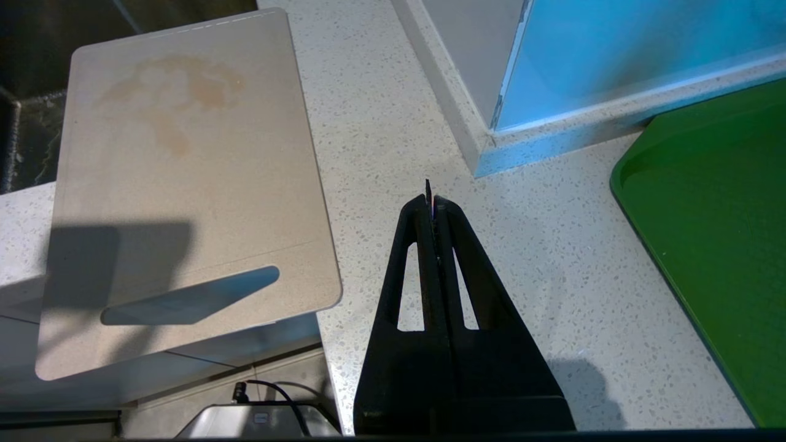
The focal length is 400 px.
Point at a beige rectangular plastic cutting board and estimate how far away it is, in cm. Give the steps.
Pixel: (184, 178)
Edges: (53, 216), (316, 162)
Span in the image = √((316 - 53)² + (216 - 162)²) = 268 px
Real span ≈ 25.8 cm
Depth = focal length · real span / span in the image = 400 · 25.8 / 268 = 38.5 cm
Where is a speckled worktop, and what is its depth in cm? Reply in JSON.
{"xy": [393, 123], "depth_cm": 40.8}
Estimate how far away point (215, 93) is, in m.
0.430
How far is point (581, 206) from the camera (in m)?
0.362
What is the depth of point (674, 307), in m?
0.323
